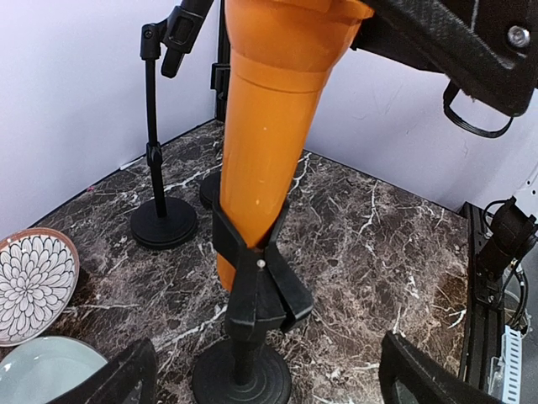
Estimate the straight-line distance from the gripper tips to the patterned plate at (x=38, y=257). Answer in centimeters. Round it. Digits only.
44
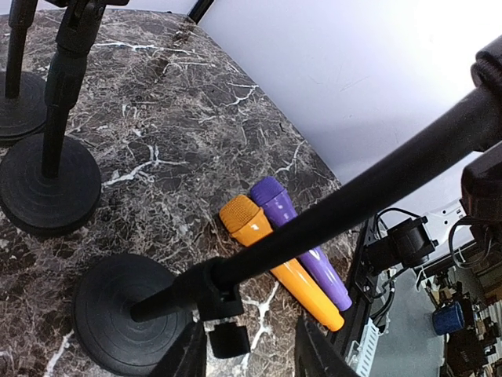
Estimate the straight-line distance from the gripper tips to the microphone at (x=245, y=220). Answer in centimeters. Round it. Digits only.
21
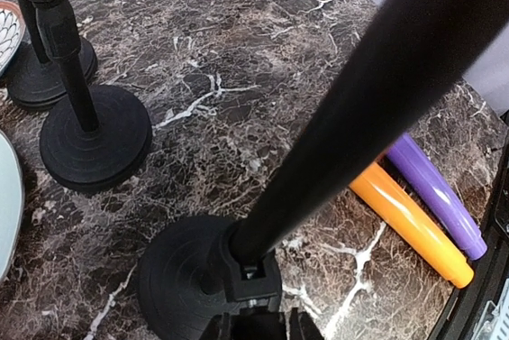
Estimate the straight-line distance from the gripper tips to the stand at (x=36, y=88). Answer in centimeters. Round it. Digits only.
30
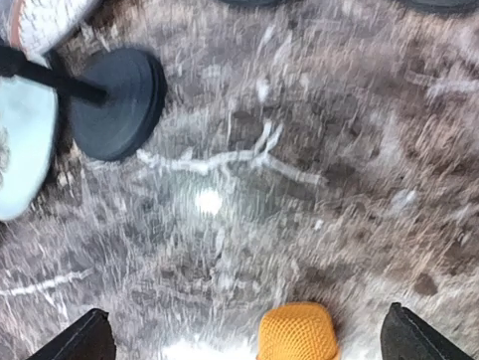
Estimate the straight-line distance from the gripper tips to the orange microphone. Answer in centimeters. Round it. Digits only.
8
